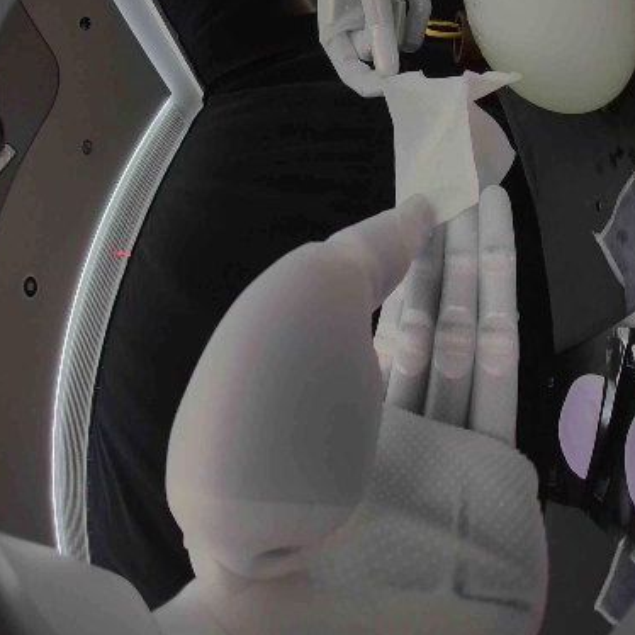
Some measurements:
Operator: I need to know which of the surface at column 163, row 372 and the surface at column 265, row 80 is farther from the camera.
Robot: the surface at column 265, row 80
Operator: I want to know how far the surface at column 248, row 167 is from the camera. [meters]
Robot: ~0.833 meters
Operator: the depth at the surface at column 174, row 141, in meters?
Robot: ~1.036 meters
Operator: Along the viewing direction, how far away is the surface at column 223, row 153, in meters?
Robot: ~0.910 meters
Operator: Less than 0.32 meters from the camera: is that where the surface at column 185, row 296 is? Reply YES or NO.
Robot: NO
